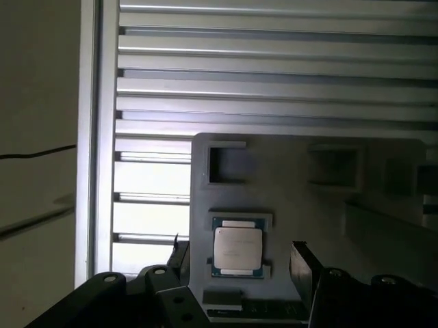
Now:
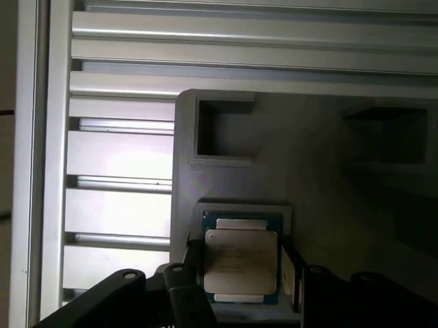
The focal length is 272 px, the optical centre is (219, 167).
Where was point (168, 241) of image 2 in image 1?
[186, 238]
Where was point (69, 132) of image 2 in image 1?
[115, 163]
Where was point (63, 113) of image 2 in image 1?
[111, 149]
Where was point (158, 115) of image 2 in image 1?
[178, 149]
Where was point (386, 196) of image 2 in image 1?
[338, 205]
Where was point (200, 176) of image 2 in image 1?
[208, 193]
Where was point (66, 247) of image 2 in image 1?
[113, 244]
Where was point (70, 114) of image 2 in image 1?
[115, 149]
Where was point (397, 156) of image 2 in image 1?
[342, 179]
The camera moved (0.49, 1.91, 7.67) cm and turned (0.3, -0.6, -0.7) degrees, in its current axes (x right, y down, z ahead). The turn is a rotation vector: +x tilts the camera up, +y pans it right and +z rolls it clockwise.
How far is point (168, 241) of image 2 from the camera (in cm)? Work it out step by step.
Match in image 1: (186, 238)
Lens distortion: small
Without the rotation = (186, 238) rotated by (-0.3, 0.6, 0.7) degrees = (188, 239)
Parallax in x = 188 − 168 = 20 px
Pixels from centre = 188 − 219 = -31 px
Depth = (focal length × move right − pixels from centre × move ahead) ÷ parallax = (272 × 0.49 − (-31) × 7.67) ÷ 20 = (133.28 − (-237.77)) ÷ 20 = 371.05 ÷ 20 = 18.6 cm
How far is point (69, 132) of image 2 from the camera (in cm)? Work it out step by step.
Match in image 1: (115, 163)
Lens distortion: small
Without the rotation = (115, 163) rotated by (-0.3, 0.6, 0.7) degrees = (118, 163)
Parallax in x = 118 − 69 = 49 px
Pixels from centre = 118 − 219 = -101 px
Depth = (focal length × move right − pixels from centre × move ahead) ÷ parallax = (272 × 0.49 − (-101) × 7.67) ÷ 49 = (133.28 − (-774.67)) ÷ 49 = 907.95 ÷ 49 = 18.5 cm
